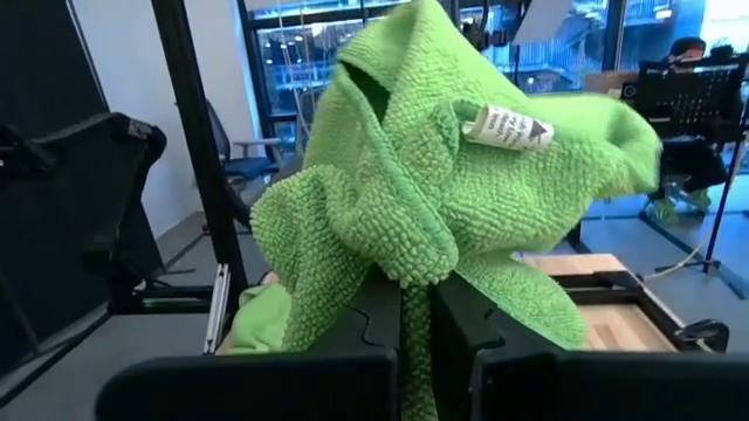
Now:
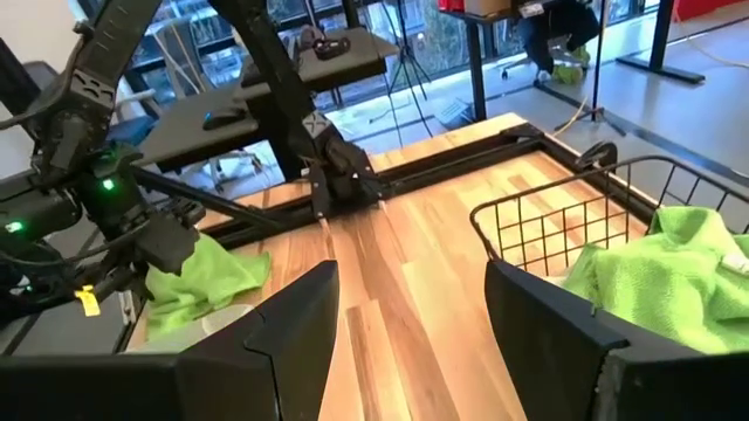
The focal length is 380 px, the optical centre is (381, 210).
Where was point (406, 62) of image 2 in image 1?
hidden
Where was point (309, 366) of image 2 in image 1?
on the gripper
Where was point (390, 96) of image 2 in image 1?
hidden
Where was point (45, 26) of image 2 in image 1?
[218, 74]
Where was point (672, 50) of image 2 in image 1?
out of view
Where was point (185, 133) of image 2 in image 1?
hidden
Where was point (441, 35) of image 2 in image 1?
hidden
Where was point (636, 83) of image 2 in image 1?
out of view
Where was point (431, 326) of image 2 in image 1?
out of view
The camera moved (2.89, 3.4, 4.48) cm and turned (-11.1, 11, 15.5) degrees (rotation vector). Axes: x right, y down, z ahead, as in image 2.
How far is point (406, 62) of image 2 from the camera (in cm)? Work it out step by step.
Match in image 1: hidden, so can't triangulate
Depth by eye: about 333.1 cm
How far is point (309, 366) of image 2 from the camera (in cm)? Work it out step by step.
Match in image 1: it moves with the camera, so can't triangulate
Depth by eye: about 7.7 cm
